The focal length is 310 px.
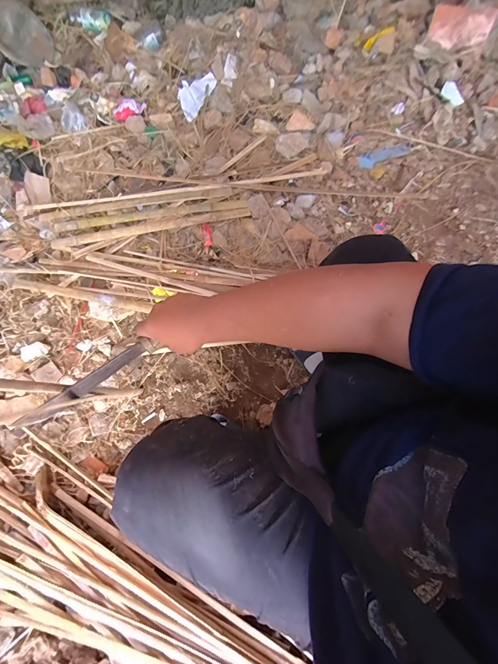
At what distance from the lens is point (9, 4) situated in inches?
40.08

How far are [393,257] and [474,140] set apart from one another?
36.14 inches

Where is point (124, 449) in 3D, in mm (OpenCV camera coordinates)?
(-308, 290, 757)

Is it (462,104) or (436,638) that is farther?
(462,104)

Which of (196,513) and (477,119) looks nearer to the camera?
(196,513)

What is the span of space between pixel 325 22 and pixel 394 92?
417mm

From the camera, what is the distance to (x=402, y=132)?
3.365 feet

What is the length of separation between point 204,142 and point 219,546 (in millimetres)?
1085

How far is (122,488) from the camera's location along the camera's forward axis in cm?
38.1

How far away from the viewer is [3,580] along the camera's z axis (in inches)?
24.17

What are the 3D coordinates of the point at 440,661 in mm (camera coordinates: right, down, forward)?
(99, 169, 157)

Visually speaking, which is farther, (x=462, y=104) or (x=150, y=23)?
(x=150, y=23)

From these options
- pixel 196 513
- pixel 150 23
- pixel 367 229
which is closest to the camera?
pixel 196 513

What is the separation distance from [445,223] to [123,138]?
1.04 m

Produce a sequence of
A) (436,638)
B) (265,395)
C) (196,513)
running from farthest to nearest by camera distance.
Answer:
(265,395) > (196,513) > (436,638)

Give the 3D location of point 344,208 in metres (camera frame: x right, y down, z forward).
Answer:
(0.299, -0.388, 0.956)

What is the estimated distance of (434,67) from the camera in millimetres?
1021

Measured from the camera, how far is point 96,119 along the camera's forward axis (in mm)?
991

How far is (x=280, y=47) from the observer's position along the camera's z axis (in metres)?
1.11

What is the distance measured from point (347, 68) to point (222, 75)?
0.44 m

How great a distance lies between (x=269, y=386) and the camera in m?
0.82

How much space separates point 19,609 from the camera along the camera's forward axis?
1.979ft

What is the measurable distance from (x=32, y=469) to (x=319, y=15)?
1823 mm
